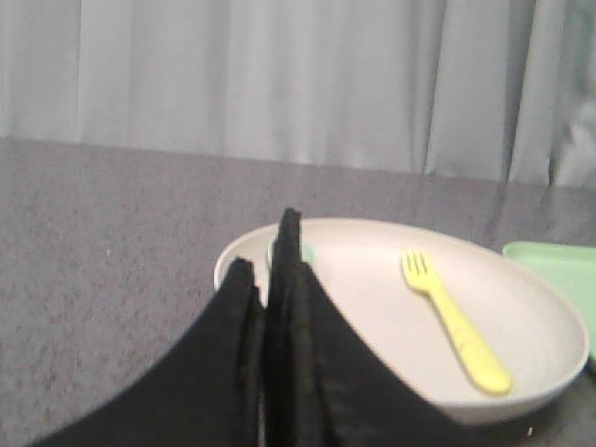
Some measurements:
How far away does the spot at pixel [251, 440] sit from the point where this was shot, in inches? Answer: 3in
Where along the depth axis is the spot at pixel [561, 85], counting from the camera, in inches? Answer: 31in
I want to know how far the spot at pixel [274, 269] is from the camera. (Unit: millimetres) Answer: 117mm
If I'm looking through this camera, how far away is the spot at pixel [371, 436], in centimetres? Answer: 6cm
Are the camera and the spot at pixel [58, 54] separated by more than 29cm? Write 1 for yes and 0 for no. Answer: 1
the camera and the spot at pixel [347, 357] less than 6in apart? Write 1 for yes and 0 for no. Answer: 1
